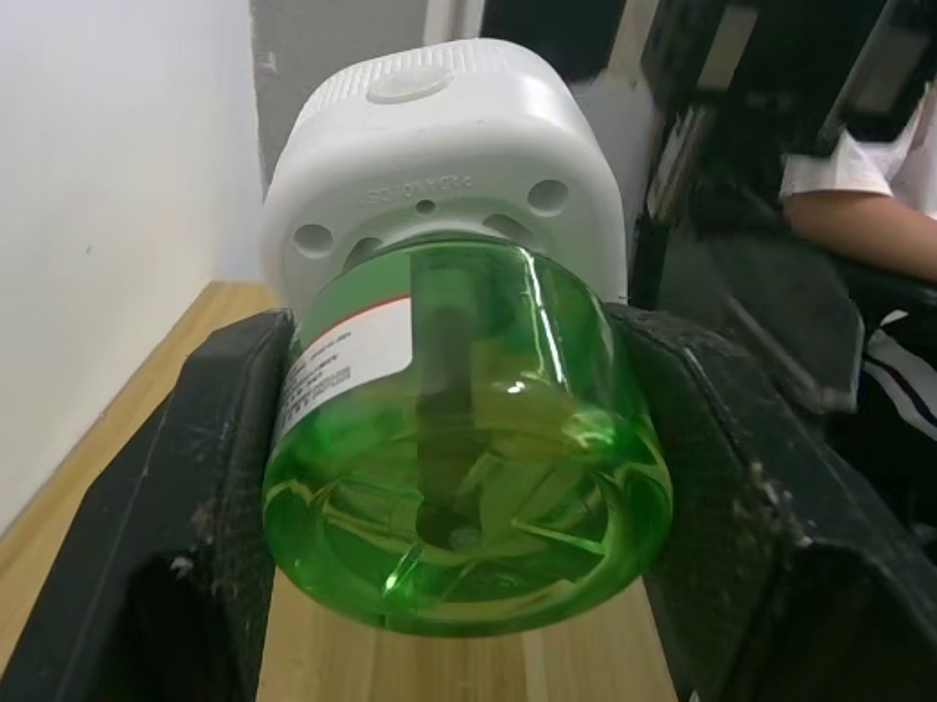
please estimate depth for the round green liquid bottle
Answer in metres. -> approximately 0.070 metres
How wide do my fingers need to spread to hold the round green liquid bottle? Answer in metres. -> approximately 0.039 metres
